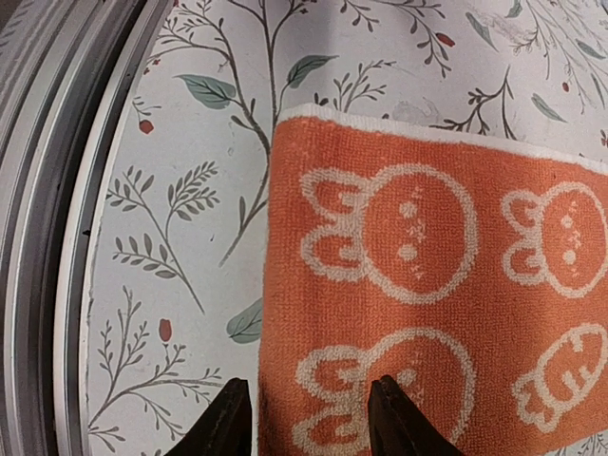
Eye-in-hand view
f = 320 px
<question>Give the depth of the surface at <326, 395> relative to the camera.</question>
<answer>Approximately 3.5 inches.</answer>
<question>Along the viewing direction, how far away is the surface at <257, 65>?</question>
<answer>Approximately 5.3 inches.</answer>
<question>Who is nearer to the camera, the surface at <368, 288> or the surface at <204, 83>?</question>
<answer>It's the surface at <368, 288>.</answer>
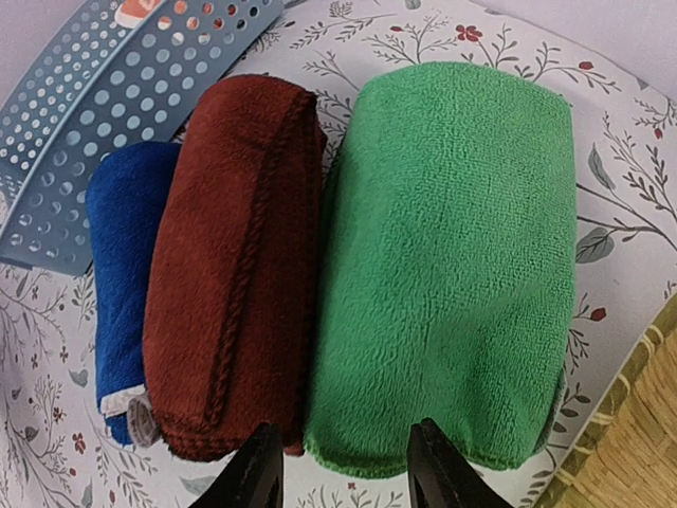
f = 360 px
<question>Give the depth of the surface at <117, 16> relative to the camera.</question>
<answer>Approximately 9.8 inches.</answer>
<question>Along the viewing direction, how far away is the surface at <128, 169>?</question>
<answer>Approximately 6.2 inches.</answer>
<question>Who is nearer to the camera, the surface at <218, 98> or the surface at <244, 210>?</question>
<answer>It's the surface at <244, 210>.</answer>
